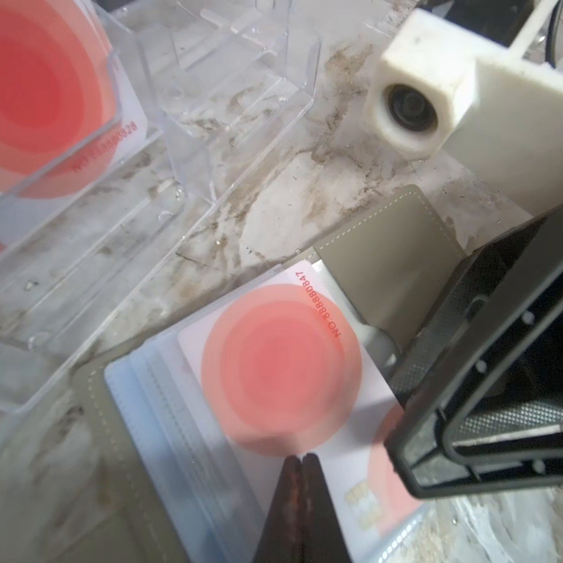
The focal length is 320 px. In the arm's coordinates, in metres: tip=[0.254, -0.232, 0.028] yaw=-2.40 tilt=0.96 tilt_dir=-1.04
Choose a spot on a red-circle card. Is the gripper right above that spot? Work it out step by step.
Red-circle card: at (298, 393)
Spot straight below the gripper: (285, 469)
Offset right in the picture: about -0.001 m
Offset up in the picture: about 0.021 m
Picture right, in the arm's axes = (cos(yaw), sin(yaw)) = (cos(-2.40), sin(-2.40)) = (-0.737, -0.675)
Picture up, in the arm's axes = (-sin(yaw), cos(yaw)) = (0.675, -0.737)
Move = offset right * picture right + offset up * picture up = -0.001 * (-0.737, -0.675) + 0.021 * (0.675, -0.737) = (0.015, -0.015) m
New position = tip + move = (0.254, -0.232) + (0.015, -0.015) = (0.269, -0.247) m
Length of the move = sqrt(0.015^2 + (-0.015)^2) = 0.021 m
Lined up (within 0.02 m)? 0.021 >= 0.02, so no
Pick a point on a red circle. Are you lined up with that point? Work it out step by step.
Red circle: at (283, 362)
Spot straight below the gripper: (285, 469)
Offset right in the picture: about -0.007 m
Offset up in the picture: about 0.031 m
Picture right, in the arm's axes = (cos(yaw), sin(yaw)) = (cos(-2.40), sin(-2.40)) = (-0.737, -0.675)
Picture up, in the arm's axes = (-sin(yaw), cos(yaw)) = (0.675, -0.737)
Move = offset right * picture right + offset up * picture up = -0.007 * (-0.737, -0.675) + 0.031 * (0.675, -0.737) = (0.026, -0.018) m
New position = tip + move = (0.254, -0.232) + (0.026, -0.018) = (0.280, -0.250) m
Length of the move = sqrt(0.026^2 + (-0.018)^2) = 0.032 m
Lined up (within 0.02 m)? 0.032 >= 0.02, so no
